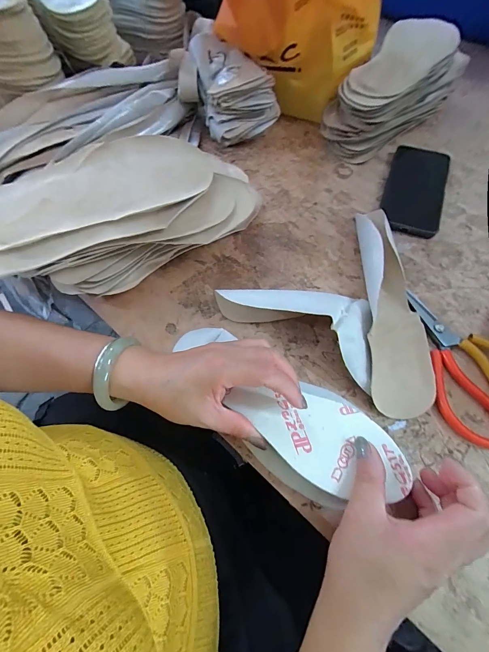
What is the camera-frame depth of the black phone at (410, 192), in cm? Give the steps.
Opposite edges: (422, 149), (406, 234)
Actual size across the line of sight ≈ 12.4 cm
Apparent size = √((422 - 406)² + (234 - 149)²) = 86 px
Focal length ≈ 300 px
Depth = focal length × actual size / apparent size = 300 × 12.4 / 86 = 43.3 cm
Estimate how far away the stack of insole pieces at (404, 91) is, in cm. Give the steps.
Opposite edges: (453, 24), (336, 153)
Actual size across the line of sight ≈ 26.6 cm
Apparent size = √((453 - 336)² + (153 - 24)²) = 174 px
Depth = focal length × actual size / apparent size = 300 × 26.6 / 174 = 45.9 cm
